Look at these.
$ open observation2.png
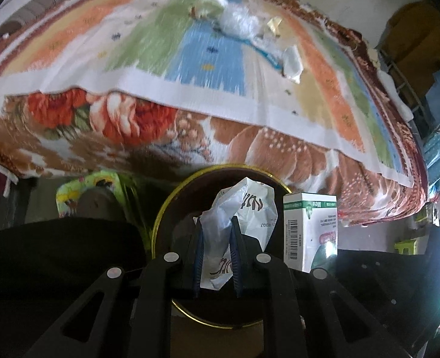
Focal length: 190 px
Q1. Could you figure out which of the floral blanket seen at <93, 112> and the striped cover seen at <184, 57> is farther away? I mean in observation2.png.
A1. the striped cover

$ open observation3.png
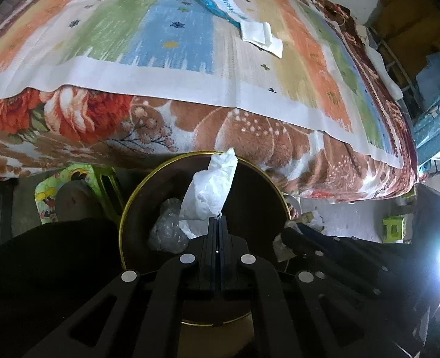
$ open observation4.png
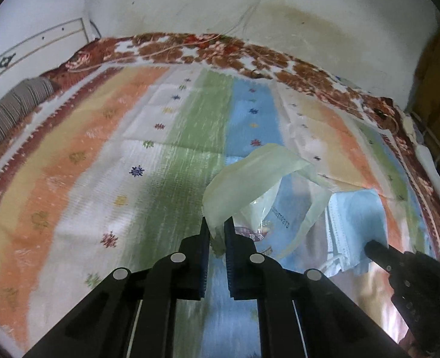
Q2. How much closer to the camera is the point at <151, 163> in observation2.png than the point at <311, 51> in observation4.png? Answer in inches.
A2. 17.4 inches

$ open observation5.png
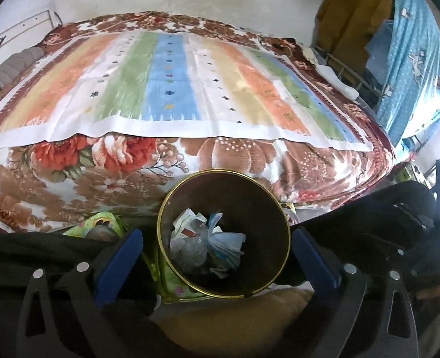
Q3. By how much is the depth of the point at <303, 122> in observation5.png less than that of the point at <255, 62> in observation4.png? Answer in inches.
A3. 6.8 inches

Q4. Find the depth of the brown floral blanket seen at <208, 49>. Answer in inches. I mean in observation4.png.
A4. 26.9 inches

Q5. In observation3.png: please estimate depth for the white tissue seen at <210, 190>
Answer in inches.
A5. 5.4 inches

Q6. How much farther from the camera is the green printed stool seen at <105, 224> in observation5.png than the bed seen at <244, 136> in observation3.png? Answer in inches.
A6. 9.8 inches

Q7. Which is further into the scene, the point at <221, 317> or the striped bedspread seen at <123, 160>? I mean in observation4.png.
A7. the striped bedspread seen at <123, 160>

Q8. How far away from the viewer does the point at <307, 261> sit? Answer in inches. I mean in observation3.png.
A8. 5.3 inches

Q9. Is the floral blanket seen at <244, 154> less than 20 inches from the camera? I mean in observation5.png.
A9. yes

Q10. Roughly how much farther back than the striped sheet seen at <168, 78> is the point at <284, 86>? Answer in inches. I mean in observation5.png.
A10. 8.4 inches

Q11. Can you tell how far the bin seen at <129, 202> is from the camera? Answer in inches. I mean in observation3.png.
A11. 7.7 inches

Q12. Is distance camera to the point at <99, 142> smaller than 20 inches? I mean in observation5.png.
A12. yes

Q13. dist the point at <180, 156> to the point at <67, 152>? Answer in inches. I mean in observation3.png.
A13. 7.3 inches

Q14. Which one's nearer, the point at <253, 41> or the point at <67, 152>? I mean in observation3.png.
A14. the point at <67, 152>

